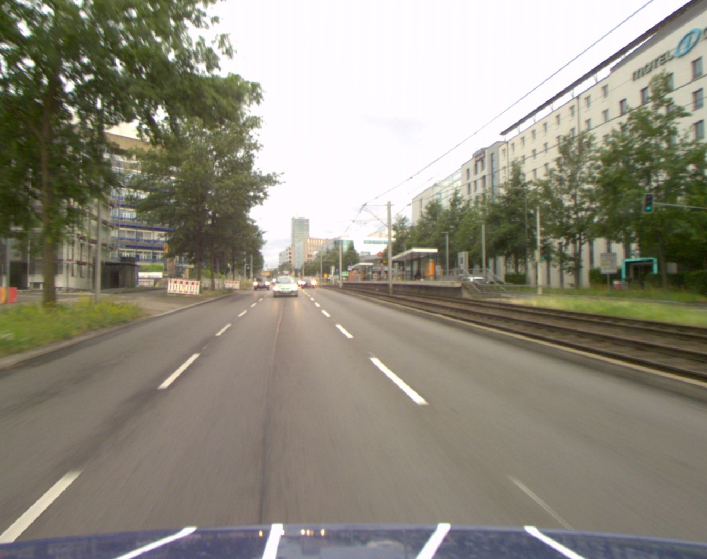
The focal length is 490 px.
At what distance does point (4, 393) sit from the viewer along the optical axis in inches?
260

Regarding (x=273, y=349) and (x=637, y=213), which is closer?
(x=273, y=349)

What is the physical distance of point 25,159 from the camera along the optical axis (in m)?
14.1

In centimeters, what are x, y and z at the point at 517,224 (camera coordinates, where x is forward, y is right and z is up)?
(5683, 1686, 591)

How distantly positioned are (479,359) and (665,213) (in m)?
32.2

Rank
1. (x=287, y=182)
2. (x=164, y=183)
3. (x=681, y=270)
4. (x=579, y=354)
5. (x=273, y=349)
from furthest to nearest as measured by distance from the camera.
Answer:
(x=681, y=270) > (x=287, y=182) > (x=164, y=183) > (x=273, y=349) > (x=579, y=354)

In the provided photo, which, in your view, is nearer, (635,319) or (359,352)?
(359,352)

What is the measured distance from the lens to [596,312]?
2035 cm

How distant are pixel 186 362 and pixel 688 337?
12.9 m

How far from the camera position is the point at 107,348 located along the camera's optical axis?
10784 mm

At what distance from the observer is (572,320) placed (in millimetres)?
16981

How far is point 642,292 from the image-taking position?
3854 centimetres

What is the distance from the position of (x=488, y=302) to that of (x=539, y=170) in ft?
162

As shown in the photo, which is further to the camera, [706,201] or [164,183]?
[706,201]

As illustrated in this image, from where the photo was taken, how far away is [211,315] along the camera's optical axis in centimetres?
1981

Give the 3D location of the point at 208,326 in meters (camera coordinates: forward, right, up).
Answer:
(15.41, -4.82, -1.53)

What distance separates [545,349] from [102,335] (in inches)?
430

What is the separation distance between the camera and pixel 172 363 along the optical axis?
8.97 metres

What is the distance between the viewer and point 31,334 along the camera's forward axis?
10.8 metres

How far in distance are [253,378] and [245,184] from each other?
96.3ft

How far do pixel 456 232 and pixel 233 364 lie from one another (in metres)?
70.7

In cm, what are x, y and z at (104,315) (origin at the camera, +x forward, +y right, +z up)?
(1539, -839, -118)

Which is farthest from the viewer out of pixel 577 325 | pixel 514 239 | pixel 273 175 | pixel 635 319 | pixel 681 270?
pixel 514 239
